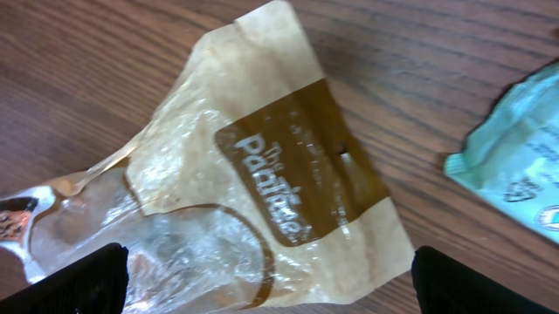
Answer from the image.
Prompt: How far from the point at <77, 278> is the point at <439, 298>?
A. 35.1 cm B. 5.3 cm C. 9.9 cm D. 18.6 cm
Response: C

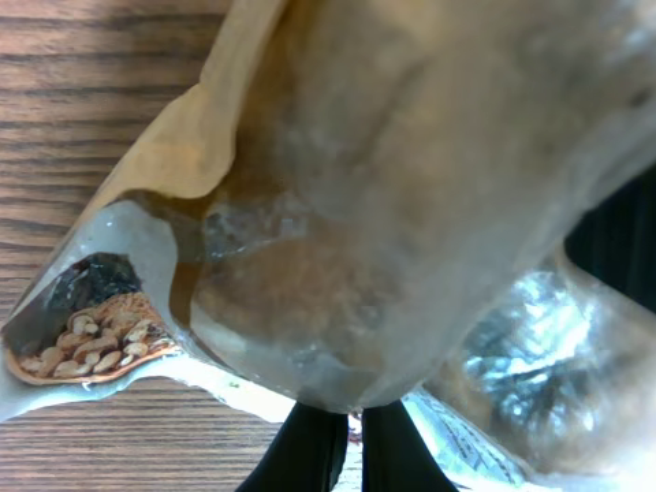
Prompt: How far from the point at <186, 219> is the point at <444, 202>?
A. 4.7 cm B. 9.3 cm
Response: A

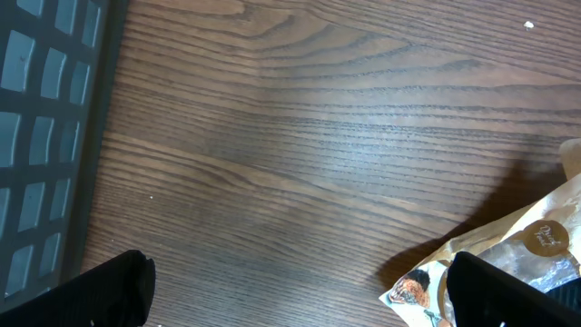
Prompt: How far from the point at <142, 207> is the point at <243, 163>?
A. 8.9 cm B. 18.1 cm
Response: A

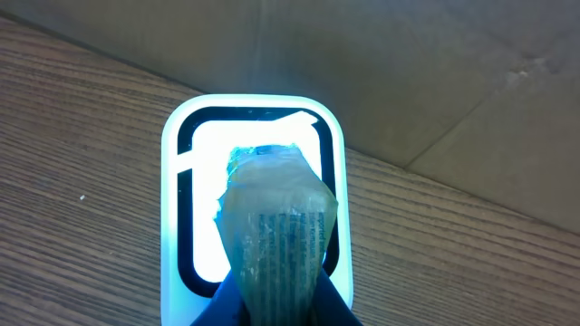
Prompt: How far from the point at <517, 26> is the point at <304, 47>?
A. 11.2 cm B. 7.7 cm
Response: A

